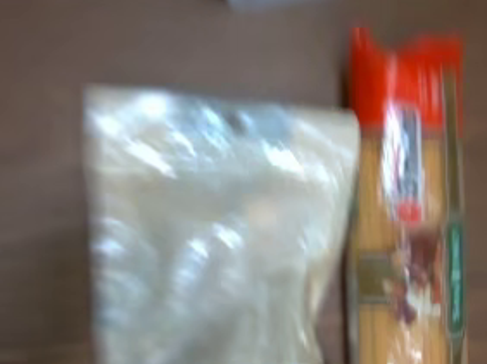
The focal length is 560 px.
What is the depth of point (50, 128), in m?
0.330
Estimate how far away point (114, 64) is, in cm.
34.1
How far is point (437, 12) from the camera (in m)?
0.403
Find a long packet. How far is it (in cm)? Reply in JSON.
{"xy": [404, 276], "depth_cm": 34.2}
